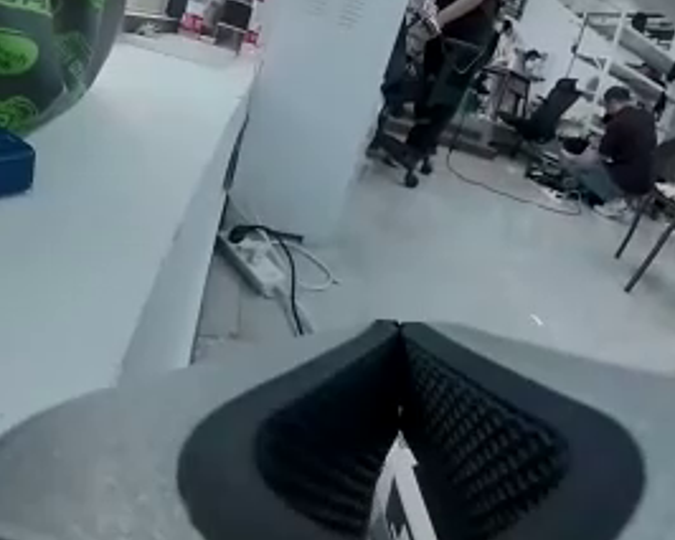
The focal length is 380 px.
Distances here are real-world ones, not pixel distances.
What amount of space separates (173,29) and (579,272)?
180.0cm

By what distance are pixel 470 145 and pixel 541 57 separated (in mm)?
1828

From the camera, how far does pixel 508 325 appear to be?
3.323ft

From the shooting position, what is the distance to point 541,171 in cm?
318.2

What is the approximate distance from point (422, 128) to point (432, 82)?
10.76 inches

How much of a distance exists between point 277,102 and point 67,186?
74.6cm

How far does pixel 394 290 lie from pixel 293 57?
63.8 centimetres

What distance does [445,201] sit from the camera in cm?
182.7

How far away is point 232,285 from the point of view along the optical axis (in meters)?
0.859

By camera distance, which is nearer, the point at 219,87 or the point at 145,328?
the point at 145,328

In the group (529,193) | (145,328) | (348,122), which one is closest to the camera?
(145,328)

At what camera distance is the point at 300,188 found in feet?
3.201

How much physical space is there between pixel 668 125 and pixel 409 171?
16.092ft

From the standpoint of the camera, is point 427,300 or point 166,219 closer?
point 166,219

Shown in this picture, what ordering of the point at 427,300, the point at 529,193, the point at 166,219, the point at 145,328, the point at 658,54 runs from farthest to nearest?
the point at 658,54 → the point at 529,193 → the point at 427,300 → the point at 166,219 → the point at 145,328

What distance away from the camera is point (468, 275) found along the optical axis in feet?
3.943

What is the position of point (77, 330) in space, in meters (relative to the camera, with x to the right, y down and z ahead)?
(-0.080, 0.023, 0.115)

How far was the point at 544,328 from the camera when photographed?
3.421 feet

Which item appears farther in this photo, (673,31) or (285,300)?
(673,31)

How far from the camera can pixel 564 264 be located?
4.936 feet

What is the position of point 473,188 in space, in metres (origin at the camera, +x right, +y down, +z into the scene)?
(0.831, -0.471, 2.223)

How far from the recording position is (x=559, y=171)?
330.5cm

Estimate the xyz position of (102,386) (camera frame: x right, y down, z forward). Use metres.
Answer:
(-0.064, 0.035, 0.104)
